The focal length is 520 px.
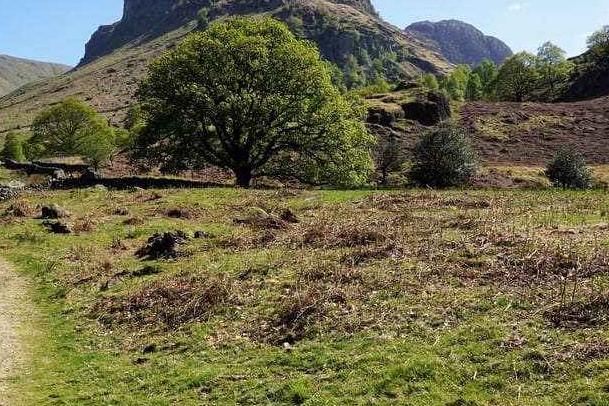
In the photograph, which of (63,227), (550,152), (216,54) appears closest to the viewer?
(63,227)

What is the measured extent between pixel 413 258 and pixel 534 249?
10.8 feet

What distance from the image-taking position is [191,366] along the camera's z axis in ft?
38.7

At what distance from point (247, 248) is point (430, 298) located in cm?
900

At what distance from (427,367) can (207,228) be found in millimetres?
15920

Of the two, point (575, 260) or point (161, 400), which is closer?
point (161, 400)

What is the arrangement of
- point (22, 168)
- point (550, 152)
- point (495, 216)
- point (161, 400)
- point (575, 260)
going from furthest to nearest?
point (550, 152) → point (22, 168) → point (495, 216) → point (575, 260) → point (161, 400)

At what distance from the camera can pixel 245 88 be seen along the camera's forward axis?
40.7 metres

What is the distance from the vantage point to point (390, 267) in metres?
15.8

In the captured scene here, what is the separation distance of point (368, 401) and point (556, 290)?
6.09 meters

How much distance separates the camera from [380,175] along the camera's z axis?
4971 centimetres

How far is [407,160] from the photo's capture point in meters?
47.2

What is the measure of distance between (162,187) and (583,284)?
3148 cm

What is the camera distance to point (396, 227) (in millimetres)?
20638

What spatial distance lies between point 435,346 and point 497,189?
84.5 feet

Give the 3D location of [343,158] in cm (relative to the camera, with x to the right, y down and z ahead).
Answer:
(279, -342, 4047)

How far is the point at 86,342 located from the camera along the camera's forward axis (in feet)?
46.0

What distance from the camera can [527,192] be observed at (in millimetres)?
30594

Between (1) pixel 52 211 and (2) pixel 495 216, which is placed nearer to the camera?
(2) pixel 495 216

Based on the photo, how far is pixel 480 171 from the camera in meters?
47.9

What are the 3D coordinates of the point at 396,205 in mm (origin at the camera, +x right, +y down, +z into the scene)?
(4424, 119, 26597)

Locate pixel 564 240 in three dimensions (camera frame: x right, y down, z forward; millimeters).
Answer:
(7618, 1112, 16571)

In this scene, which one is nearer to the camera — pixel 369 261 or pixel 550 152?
pixel 369 261
